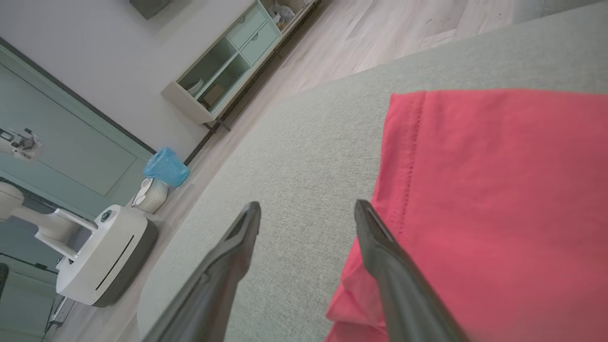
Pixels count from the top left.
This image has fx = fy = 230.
[request] Is the separation between pixel <387, 87> and the camera under 15 cm?
[reply] No
[request] Is the separation between pixel <364, 178> and the camera under 40 cm?
[reply] Yes
[request] Is the separation between pixel <426, 247> and the camera under 5.7 cm?
[reply] No
[request] Is the separation between pixel <262, 88> and the camera under 300 cm?
[reply] Yes
[request] Is the separation between pixel <472, 191> and the camera under 6 cm?
[reply] No
[request] Is the separation between pixel <546, 37> and the camera under 10 cm?
[reply] No
[request] Depth of pixel <327, 109> from the viewer, in centimeters? Number only.
[reply] 31.0
